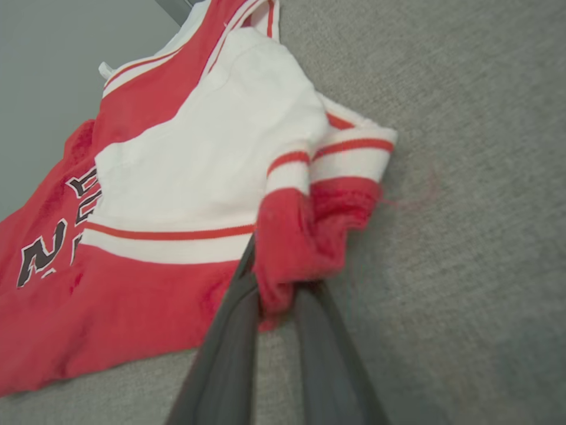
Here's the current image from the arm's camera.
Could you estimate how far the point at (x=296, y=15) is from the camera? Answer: 15.5 cm
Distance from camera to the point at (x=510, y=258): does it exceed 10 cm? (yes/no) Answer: no
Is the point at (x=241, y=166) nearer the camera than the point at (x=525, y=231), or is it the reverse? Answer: the point at (x=525, y=231)
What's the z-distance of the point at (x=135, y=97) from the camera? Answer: 20.4 cm
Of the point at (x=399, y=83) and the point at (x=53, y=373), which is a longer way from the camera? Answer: the point at (x=53, y=373)
